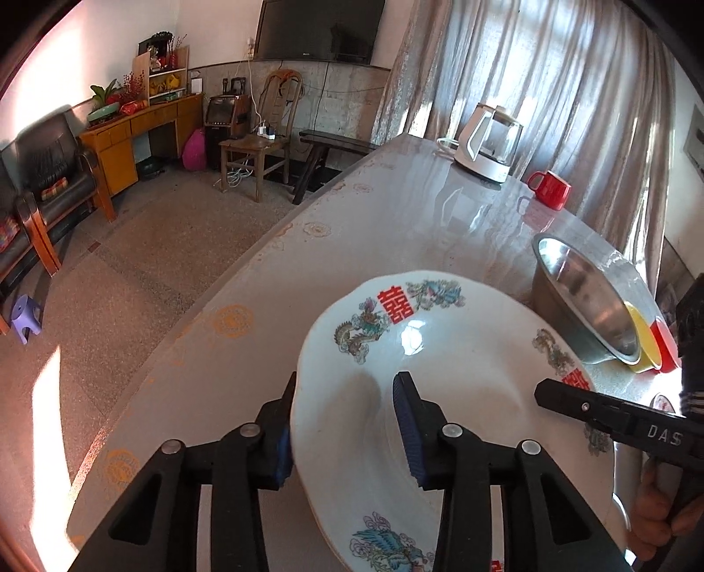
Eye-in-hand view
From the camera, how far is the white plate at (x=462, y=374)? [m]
0.155m

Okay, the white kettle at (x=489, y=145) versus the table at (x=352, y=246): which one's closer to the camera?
the table

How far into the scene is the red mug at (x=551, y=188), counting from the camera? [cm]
49.9cm

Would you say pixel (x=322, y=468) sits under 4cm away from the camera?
no

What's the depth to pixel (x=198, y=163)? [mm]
1855mm

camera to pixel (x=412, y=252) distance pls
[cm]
24.5cm

